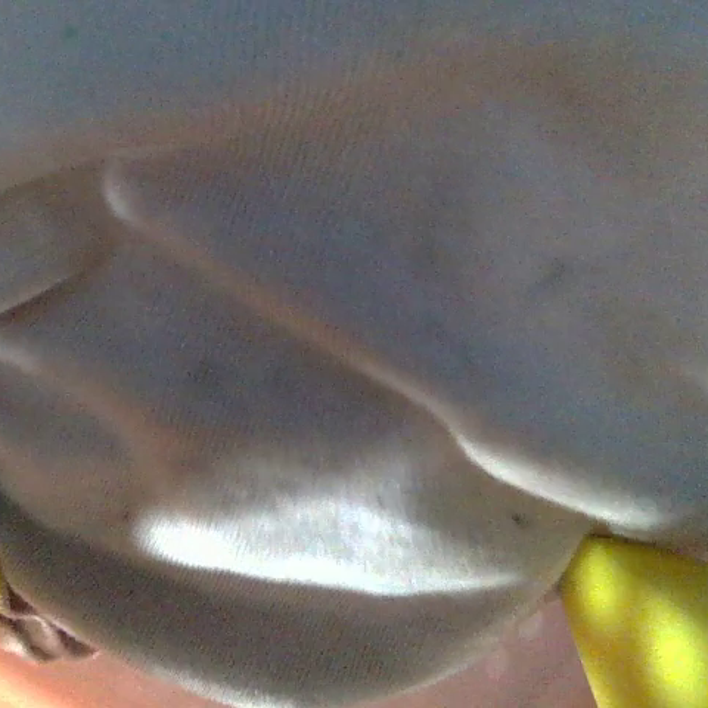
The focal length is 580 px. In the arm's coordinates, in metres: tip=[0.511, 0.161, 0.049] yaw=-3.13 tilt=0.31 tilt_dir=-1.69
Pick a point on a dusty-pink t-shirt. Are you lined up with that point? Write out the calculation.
Dusty-pink t-shirt: at (285, 384)
Where the gripper would land: (277, 564)
Offset right in the picture ~ 0.001 m
Offset up in the picture ~ 0.030 m
Picture right, in the arm's axes = (cos(yaw), sin(yaw)) = (cos(-3.13), sin(-3.13)) = (-1.000, -0.012)
Picture up, in the arm's axes = (-sin(yaw), cos(yaw)) = (0.012, -1.000)
Move = offset right * picture right + offset up * picture up = 0.001 * (-1.000, -0.012) + 0.030 * (0.012, -1.000) = (-0.001, -0.030) m
New position = tip + move = (0.511, 0.161) + (-0.001, -0.030) = (0.510, 0.131) m
Distance to move = sqrt((-0.001)**2 + (-0.030)**2) = 0.030 m
Lined up (within 0.02 m)? 0.030 >= 0.02, so no
